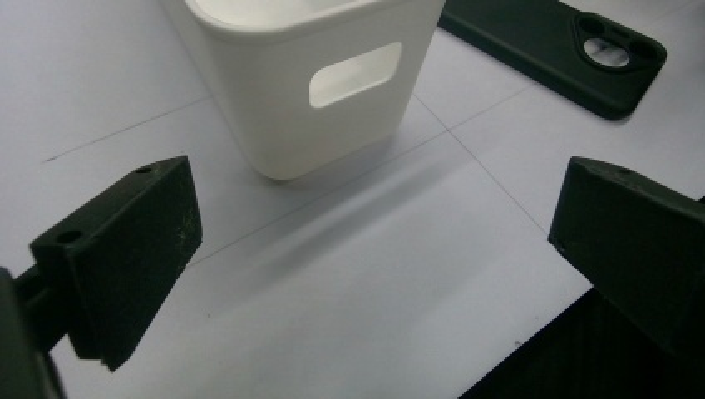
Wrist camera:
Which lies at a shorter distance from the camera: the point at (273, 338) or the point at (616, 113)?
point at (273, 338)
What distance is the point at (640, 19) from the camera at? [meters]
0.272
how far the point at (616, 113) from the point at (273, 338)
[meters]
0.230
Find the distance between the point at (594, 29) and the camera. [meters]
0.246
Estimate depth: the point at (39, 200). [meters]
0.171
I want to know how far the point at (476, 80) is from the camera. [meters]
0.230
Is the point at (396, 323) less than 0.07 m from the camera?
no
